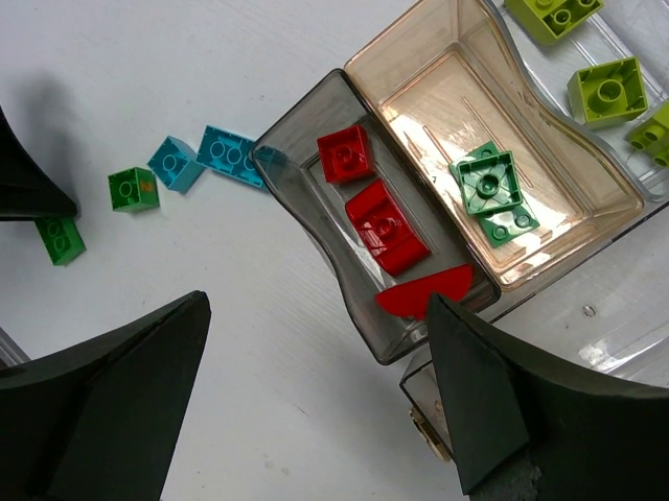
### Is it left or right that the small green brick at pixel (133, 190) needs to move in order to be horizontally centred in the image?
right

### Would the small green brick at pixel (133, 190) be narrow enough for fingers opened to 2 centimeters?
nope

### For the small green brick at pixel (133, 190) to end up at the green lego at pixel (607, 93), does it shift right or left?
right

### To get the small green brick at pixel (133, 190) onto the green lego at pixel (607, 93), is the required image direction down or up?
up

